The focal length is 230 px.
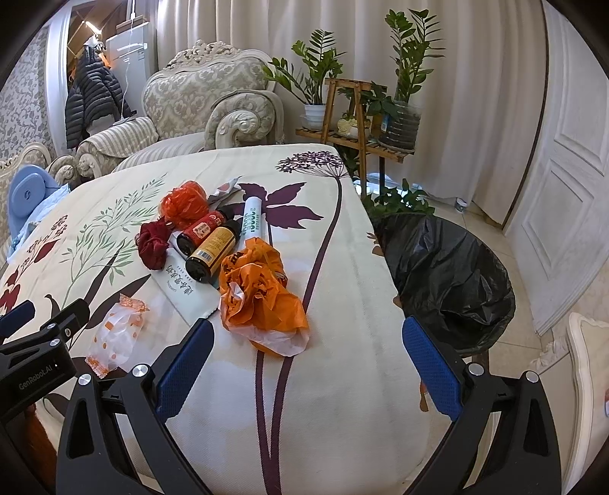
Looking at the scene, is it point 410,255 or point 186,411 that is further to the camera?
point 410,255

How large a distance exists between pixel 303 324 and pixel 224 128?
0.989 metres

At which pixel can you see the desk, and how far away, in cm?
(343,381), 12.5 cm

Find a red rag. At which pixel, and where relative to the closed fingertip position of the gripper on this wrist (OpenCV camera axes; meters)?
[154,244], offset (-0.140, -0.047, 0.050)

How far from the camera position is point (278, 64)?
2.538 ft

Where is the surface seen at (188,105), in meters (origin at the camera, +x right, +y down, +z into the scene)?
(-0.835, -1.055, 1.230)

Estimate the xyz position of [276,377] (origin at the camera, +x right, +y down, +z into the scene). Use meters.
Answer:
(-0.019, 0.073, 0.126)

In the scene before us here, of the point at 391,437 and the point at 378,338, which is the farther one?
the point at 378,338

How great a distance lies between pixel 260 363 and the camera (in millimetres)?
134

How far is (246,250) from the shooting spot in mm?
159

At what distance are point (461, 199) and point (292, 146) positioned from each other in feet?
5.118

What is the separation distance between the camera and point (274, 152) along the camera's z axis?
413mm

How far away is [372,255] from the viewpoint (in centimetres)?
20.4

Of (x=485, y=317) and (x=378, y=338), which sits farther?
(x=485, y=317)

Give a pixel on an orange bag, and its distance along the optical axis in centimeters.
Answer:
(259, 297), 12.8 centimeters

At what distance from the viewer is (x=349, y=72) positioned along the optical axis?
1.140 m

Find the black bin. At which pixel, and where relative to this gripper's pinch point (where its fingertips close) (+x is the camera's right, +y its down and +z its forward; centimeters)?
(453, 278), offset (25.9, 0.3, 22.8)

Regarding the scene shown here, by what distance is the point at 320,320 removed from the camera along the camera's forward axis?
0.510ft

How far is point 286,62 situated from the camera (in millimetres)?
783

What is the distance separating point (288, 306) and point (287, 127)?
5.271 ft

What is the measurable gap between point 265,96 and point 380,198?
2.475 feet
